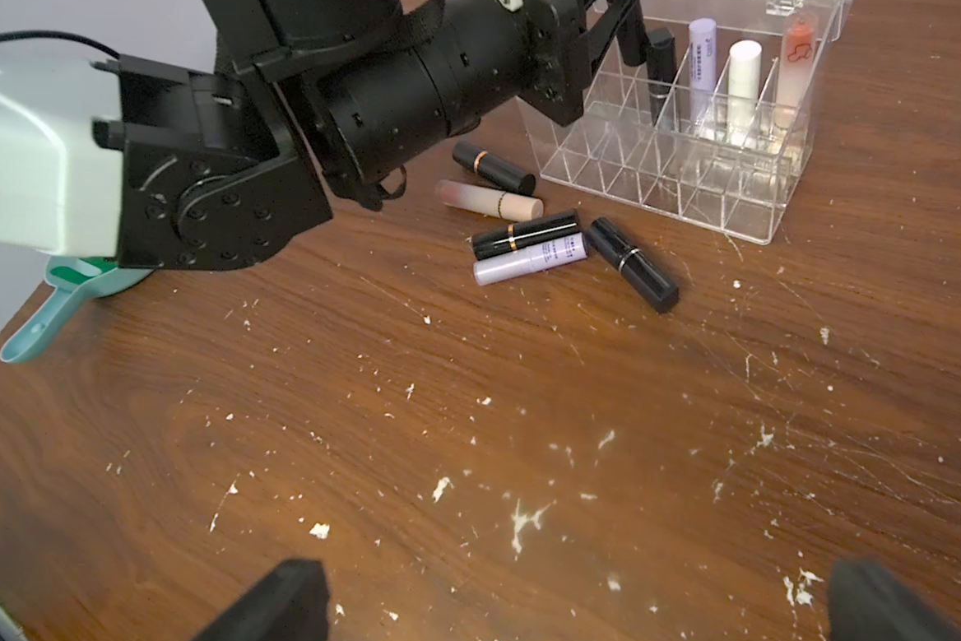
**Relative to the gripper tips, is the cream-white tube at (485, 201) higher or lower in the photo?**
higher

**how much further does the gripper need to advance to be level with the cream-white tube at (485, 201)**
35.1 centimetres

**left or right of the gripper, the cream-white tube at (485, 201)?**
left

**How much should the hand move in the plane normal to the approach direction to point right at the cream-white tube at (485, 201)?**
5.5 centimetres to the left / 5.9 centimetres down

